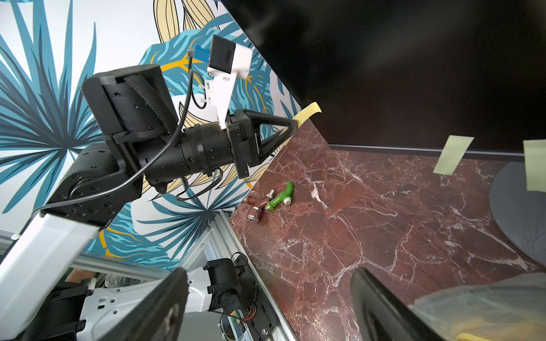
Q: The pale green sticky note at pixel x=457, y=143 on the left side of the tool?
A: nope
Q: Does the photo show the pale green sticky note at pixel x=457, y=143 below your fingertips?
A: nope
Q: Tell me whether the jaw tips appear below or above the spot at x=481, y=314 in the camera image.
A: above
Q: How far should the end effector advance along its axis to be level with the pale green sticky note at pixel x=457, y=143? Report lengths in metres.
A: approx. 0.142m
